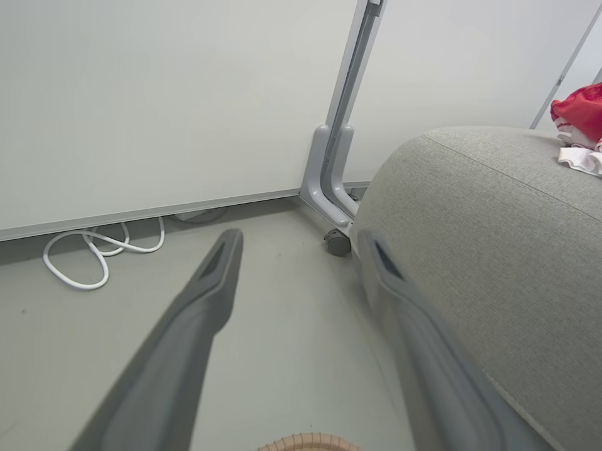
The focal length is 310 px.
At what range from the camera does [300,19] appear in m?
0.51

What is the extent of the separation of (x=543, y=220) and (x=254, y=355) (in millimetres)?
411

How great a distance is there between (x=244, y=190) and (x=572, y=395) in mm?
599

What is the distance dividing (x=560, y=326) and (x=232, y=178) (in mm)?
560

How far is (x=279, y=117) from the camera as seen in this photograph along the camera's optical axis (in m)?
0.61

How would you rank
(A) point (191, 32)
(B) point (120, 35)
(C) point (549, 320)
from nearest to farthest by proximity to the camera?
(C) point (549, 320)
(B) point (120, 35)
(A) point (191, 32)

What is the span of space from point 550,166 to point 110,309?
633 mm

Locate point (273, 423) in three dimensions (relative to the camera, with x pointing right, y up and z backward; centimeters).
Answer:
(-3.5, -25.3, -39.5)

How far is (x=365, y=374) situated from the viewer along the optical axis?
1.565ft

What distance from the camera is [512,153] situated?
36.7 cm

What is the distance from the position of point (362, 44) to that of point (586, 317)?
0.59 m

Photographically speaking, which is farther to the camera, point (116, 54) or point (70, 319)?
point (70, 319)

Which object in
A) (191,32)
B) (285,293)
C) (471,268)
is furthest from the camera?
(285,293)

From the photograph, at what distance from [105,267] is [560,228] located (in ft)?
2.12

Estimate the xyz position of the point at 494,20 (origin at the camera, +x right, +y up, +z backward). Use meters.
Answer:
(0.518, 0.551, -0.769)

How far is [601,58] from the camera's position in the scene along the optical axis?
1033 millimetres

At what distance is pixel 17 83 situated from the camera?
367 millimetres

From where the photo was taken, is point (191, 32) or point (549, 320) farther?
point (191, 32)

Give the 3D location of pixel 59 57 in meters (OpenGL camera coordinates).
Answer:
(-0.304, 0.212, -0.374)

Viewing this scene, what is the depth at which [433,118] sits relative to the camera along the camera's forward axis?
88.9cm

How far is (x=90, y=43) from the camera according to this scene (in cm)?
38.4

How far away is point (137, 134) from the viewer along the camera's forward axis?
1.583 ft
